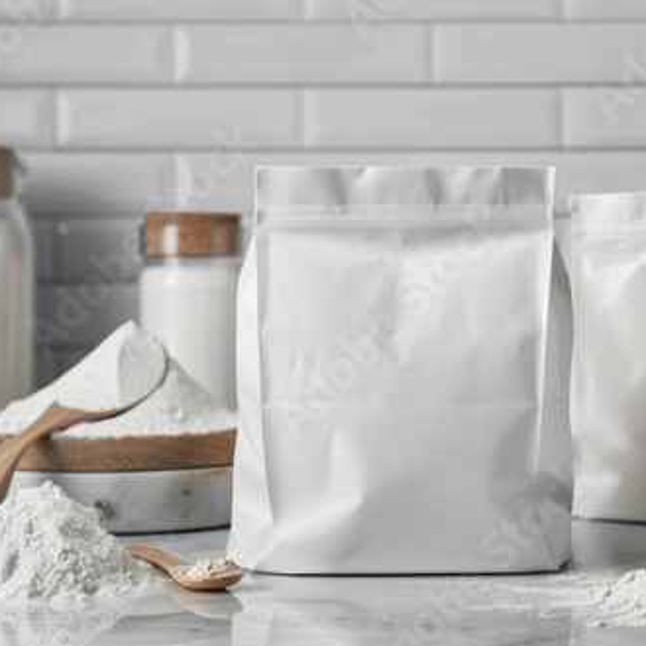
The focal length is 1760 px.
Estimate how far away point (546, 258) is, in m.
1.045
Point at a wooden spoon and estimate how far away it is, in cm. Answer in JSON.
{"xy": [10, 452], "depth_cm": 113.9}
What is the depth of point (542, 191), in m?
1.049
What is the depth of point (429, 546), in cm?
103.4
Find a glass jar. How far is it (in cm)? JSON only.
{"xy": [193, 295], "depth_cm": 143.2}
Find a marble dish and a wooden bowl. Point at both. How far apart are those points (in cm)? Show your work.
Marble dish: pixel (146, 495), depth ~ 115.3 cm
Wooden bowl: pixel (124, 452), depth ~ 114.4 cm
Gap across the image ~ 3.2 cm
Depth gap = 115.3 - 114.4 = 0.9 cm
Distance = sqrt(gap across the image**2 + depth gap**2) = sqrt(3.2**2 + 0.9**2) = 3.3 cm
